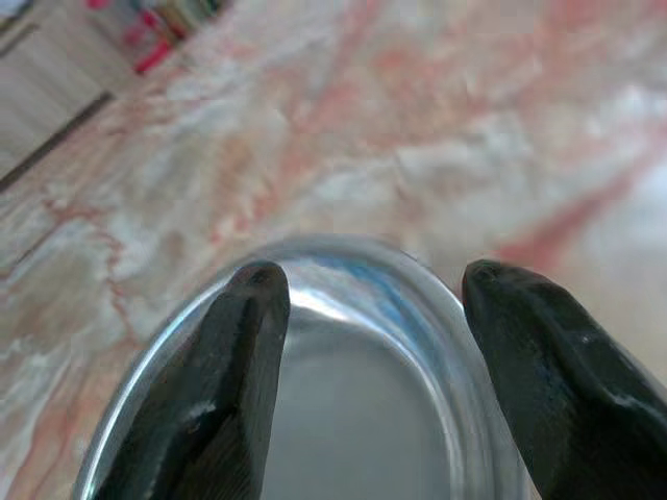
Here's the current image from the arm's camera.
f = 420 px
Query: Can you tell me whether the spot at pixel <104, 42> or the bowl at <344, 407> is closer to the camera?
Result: bowl at <344, 407>
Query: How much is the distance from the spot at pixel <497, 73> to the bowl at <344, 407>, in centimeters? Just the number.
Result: 20.4
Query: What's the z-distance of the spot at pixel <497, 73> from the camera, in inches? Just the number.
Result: 9.6
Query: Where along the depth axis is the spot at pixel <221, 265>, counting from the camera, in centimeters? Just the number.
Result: 28.0
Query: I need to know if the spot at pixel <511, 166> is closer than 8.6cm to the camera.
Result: no
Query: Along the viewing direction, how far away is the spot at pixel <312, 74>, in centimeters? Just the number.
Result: 37.4
